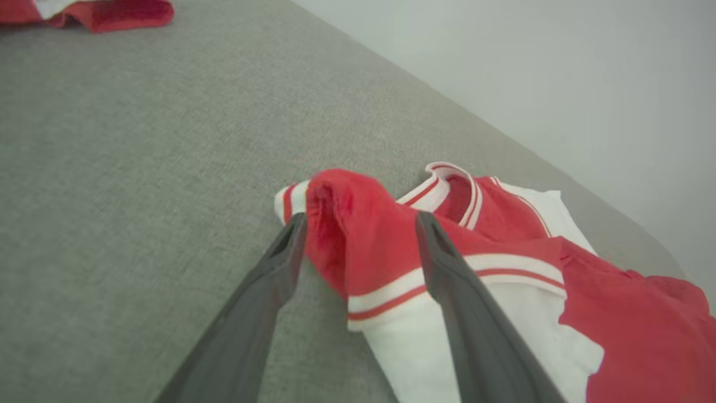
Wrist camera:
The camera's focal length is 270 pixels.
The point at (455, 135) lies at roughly 29.8cm from the camera.
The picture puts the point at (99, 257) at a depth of 11.4cm.
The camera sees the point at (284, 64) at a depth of 22.9cm.
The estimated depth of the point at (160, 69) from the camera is 17.2cm.
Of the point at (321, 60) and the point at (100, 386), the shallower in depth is the point at (100, 386).
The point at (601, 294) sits 20.3cm from the camera.
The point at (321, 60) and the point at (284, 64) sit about 4.4cm from each other.
